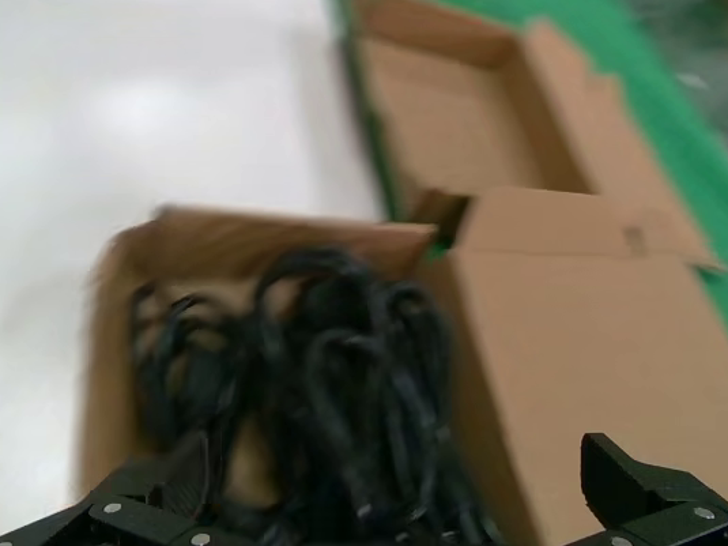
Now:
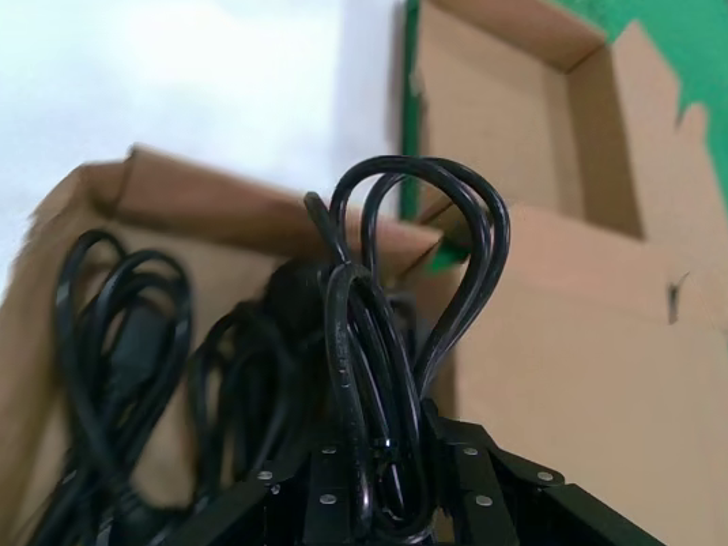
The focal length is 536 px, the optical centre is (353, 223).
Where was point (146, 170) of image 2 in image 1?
[177, 224]
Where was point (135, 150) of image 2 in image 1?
[166, 209]
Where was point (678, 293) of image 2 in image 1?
[640, 233]
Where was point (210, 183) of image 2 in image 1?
[231, 224]
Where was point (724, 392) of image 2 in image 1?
[695, 306]
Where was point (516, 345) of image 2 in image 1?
[517, 304]
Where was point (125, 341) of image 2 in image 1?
[190, 378]
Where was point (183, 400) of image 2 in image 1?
[249, 421]
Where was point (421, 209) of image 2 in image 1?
[405, 211]
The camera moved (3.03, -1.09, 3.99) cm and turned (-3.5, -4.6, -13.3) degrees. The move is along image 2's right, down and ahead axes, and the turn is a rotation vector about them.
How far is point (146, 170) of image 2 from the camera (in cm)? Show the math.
In image 1: (177, 224)
Lens distortion: small
With the camera's turn undone = (177, 224) rotated by (3.5, 4.6, 13.3) degrees = (231, 157)
Shift in x = 231 - 146 = 85 px
Pixels from centre = 231 - 353 = -122 px
Depth = (focal length * move right - pixels from centre * move ahead) / shift = (536 * 3.03 - (-122) * 3.99) / 85 = (1624.08 - (-486.78)) / 85 = 2110.86 / 85 = 24.8 cm
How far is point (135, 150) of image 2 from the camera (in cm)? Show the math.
In image 1: (166, 209)
Lens distortion: small
With the camera's turn undone = (166, 209) rotated by (3.5, 4.6, 13.3) degrees = (224, 140)
Shift in x = 224 - 135 = 89 px
Pixels from centre = 224 - 353 = -129 px
Depth = (focal length * move right - pixels from centre * move ahead) / shift = (536 * 3.03 - (-129) * 3.99) / 89 = (1624.08 - (-514.71)) / 89 = 2138.79 / 89 = 24.0 cm
